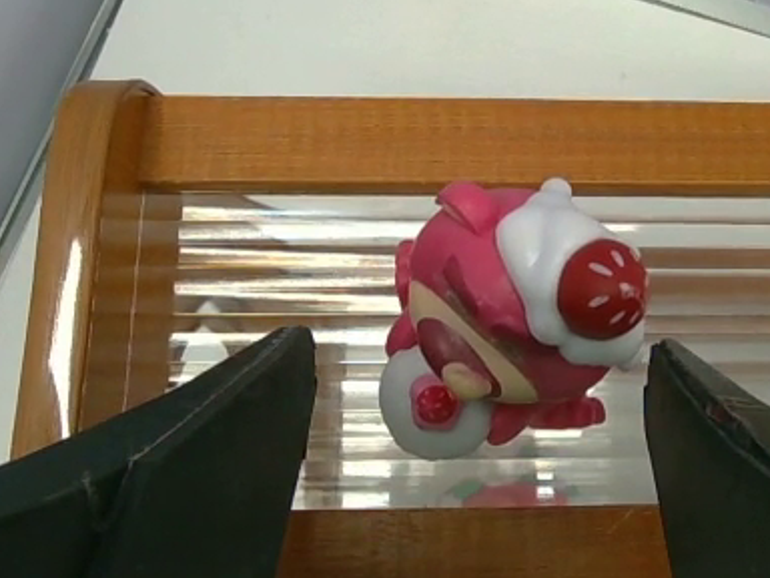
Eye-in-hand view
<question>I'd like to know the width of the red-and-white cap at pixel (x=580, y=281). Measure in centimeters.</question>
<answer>1.7 centimeters</answer>
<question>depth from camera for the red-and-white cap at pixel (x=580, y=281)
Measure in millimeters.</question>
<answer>105 millimeters</answer>
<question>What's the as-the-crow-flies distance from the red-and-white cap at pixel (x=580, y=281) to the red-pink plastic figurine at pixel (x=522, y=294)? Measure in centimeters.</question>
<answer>0.9 centimeters</answer>
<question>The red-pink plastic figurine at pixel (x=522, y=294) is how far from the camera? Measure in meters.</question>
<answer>0.109 meters</answer>
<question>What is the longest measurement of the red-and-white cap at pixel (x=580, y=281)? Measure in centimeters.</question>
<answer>2.6 centimeters</answer>
